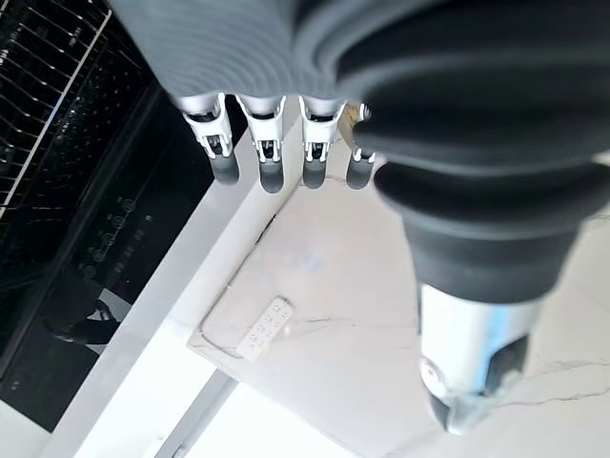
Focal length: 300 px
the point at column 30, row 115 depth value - 0.323 m.
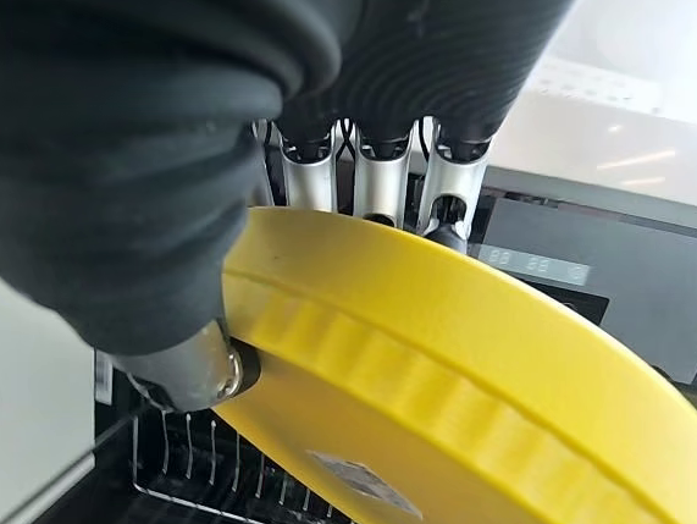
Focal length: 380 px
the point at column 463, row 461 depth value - 0.079 m.
